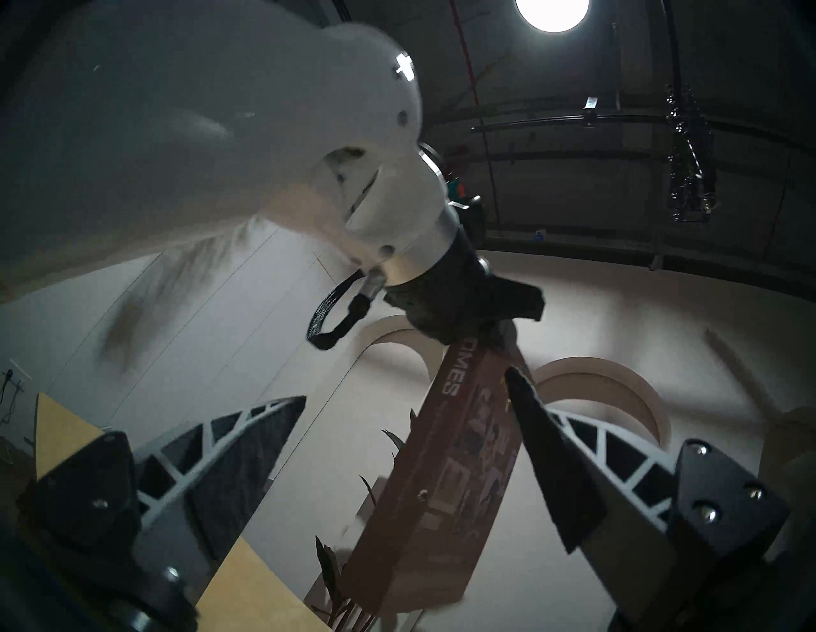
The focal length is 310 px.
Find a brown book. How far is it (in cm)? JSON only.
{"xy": [420, 545], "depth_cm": 22.8}
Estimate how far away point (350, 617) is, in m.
1.173
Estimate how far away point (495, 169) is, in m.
3.572
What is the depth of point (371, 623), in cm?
116.8
